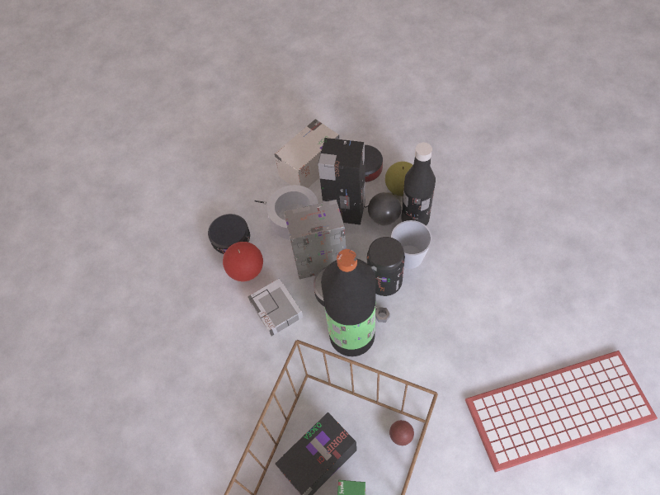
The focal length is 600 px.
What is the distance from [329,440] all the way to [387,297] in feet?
1.051

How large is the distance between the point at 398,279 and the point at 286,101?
58.4 centimetres

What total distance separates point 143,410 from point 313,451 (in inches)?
13.54

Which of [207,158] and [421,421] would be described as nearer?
[421,421]

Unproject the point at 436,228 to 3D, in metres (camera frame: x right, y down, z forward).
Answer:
(0.224, -0.039, 1.264)

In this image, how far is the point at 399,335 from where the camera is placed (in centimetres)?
115.1

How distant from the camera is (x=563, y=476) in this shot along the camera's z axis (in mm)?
1010

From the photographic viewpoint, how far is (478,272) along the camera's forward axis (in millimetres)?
1208

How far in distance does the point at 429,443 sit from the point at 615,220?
2.020 ft

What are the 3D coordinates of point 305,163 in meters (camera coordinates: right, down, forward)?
(-0.052, -0.177, 1.265)

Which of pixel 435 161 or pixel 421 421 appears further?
pixel 435 161

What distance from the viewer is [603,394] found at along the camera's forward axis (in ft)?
3.476

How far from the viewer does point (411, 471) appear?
85.3cm

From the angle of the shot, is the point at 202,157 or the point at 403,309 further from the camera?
the point at 202,157

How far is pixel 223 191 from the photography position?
1.344 m

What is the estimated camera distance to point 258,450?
1.059 m

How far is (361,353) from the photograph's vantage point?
1.131 m
